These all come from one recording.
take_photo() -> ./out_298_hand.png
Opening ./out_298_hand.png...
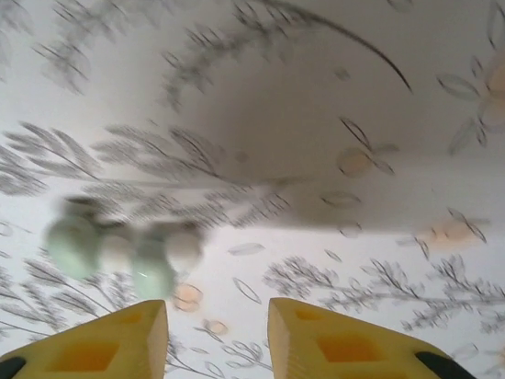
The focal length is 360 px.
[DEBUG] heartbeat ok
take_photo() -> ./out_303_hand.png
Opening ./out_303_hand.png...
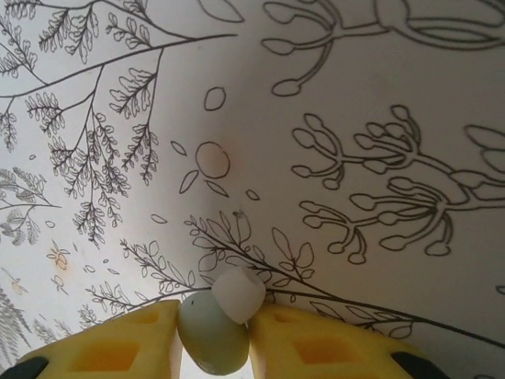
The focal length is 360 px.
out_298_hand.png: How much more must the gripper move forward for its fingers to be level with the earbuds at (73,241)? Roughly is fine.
21 mm
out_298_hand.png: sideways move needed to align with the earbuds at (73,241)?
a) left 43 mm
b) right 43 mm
a) left 43 mm
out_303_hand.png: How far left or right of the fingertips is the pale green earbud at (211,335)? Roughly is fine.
Left 2 mm
